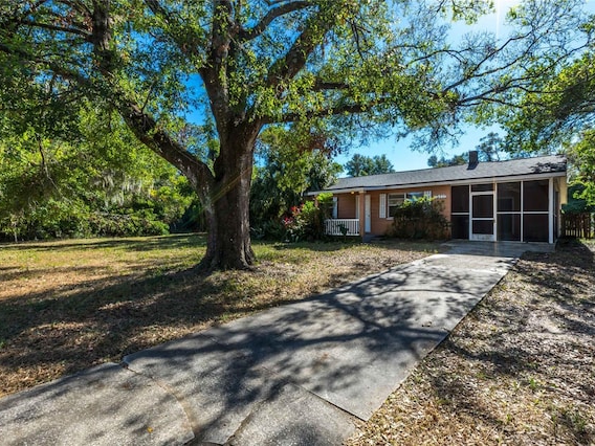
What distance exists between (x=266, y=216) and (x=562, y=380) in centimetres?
1571

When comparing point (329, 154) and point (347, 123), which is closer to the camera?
point (347, 123)

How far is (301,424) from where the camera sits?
82.9 inches

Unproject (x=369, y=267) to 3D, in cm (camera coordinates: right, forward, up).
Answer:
(185, 786, -115)

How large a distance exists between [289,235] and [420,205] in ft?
19.9

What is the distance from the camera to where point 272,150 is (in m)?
14.7

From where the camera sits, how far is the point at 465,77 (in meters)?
7.30

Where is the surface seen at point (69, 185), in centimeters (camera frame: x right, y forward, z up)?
(-750, 1027, 123)

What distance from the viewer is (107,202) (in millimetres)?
15898

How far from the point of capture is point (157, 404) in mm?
2353

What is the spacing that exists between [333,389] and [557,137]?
1332cm

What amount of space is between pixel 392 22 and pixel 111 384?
24.7 feet

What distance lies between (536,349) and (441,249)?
25.3 feet

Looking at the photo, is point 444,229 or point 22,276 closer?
point 22,276

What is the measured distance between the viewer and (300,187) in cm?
1645

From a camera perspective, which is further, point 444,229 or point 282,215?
point 282,215

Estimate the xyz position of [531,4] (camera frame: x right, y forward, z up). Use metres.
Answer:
(5.37, 6.92, 5.01)

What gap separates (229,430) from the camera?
2.07 m

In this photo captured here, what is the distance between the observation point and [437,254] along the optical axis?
945 cm

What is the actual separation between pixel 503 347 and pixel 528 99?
728 centimetres

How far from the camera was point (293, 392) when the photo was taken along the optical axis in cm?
250

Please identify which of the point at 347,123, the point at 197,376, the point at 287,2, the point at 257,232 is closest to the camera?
the point at 197,376

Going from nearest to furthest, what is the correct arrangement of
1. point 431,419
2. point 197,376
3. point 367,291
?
point 431,419
point 197,376
point 367,291
